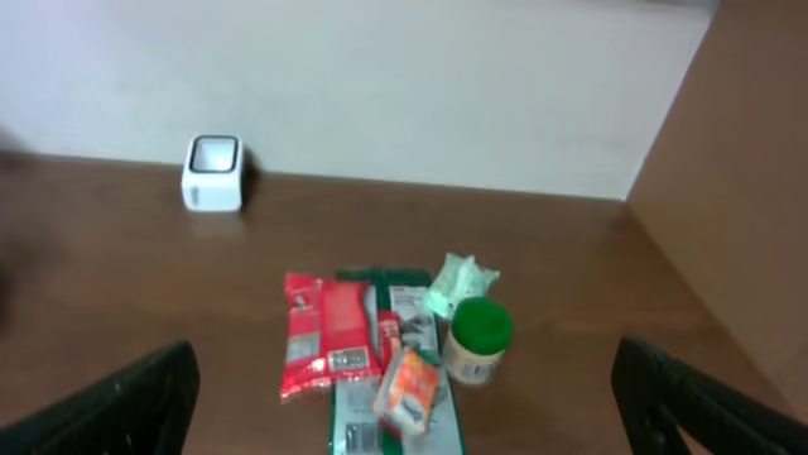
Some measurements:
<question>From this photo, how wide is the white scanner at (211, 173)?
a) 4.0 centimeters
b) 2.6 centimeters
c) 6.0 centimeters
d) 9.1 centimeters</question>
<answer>d</answer>
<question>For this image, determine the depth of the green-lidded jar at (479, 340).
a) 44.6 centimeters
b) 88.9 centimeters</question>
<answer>a</answer>
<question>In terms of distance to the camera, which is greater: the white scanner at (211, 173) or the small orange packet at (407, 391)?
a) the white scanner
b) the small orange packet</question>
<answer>a</answer>
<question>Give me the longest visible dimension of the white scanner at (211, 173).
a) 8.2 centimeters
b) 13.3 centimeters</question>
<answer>b</answer>
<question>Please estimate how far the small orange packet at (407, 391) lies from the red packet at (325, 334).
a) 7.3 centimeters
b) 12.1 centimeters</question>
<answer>b</answer>
